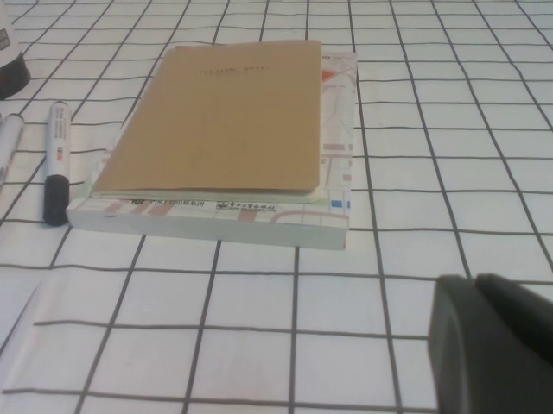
The depth of the spot at (417, 118) is 418 millimeters.
Of the spot at (164, 336) and the spot at (542, 159), the one in front from the camera's view is the spot at (164, 336).
The 3D distance between the spot at (417, 118) and the spot at (168, 18) comes to 331 millimeters.
Between the spot at (211, 339) and the spot at (168, 18), the greater distance from the camera belongs to the spot at (168, 18).
